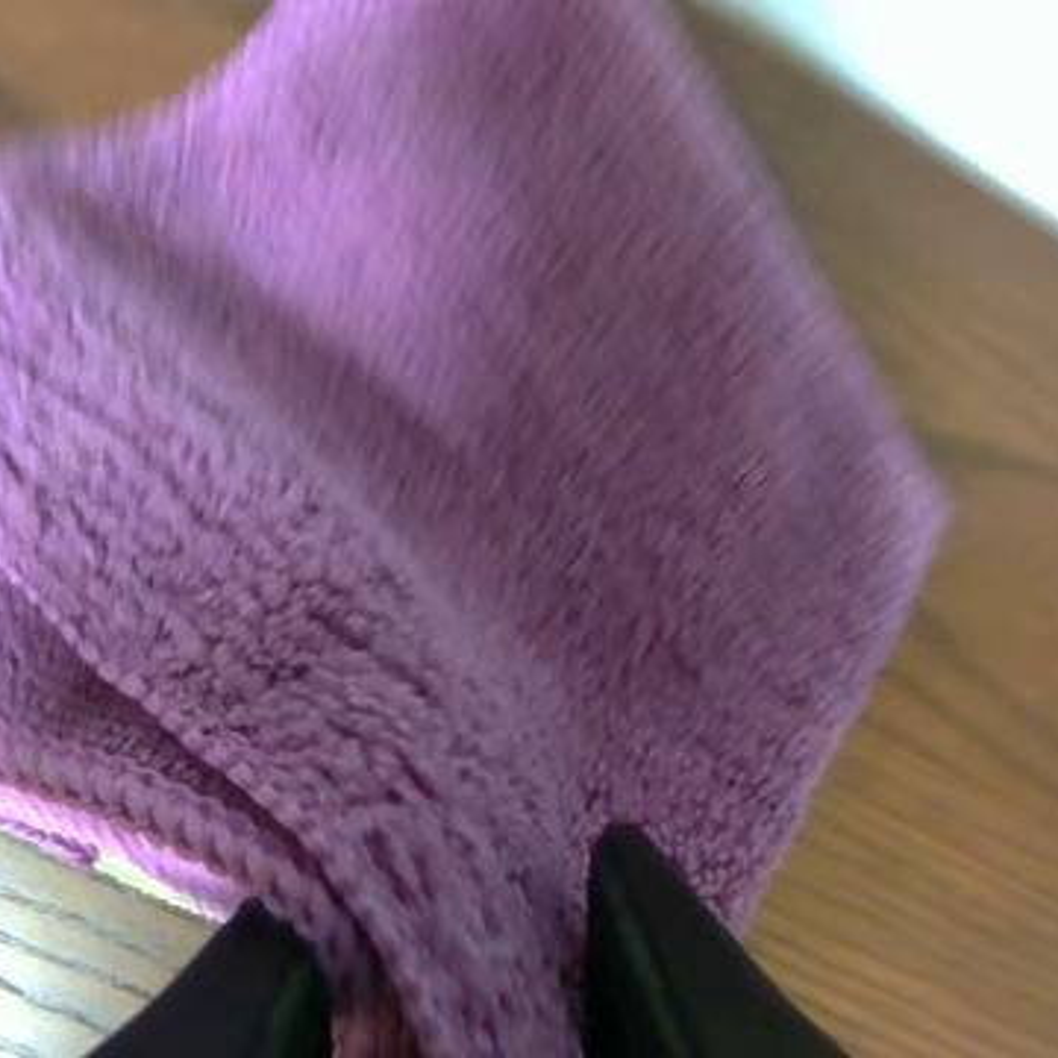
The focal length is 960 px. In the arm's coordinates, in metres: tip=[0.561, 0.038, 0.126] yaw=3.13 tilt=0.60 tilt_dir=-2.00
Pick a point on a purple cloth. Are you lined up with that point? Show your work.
Purple cloth: at (424, 312)
Where the gripper would land if it went straight down: (309, 720)
Gap right in the image ~ 0.022 m
Gap up in the image ~ 0.095 m
Image right, in the arm's axes = (cos(yaw), sin(yaw)) = (cos(3.13), sin(3.13)) = (-1.000, 0.012)
Image up, in the arm's axes = (-sin(yaw), cos(yaw)) = (-0.012, -1.000)
Move = gap right * image right + gap up * image up = 0.022 * (-1.000, 0.012) + 0.095 * (-0.012, -1.000) = (-0.023, -0.095) m
Target = tip + move = (0.561, 0.038) + (-0.023, -0.095) = (0.538, -0.057) m
Length of the move = sqrt((-0.023)**2 + (-0.095)**2) = 0.098 m
Lined up (within 0.02 m)? 0.098 >= 0.02, so no
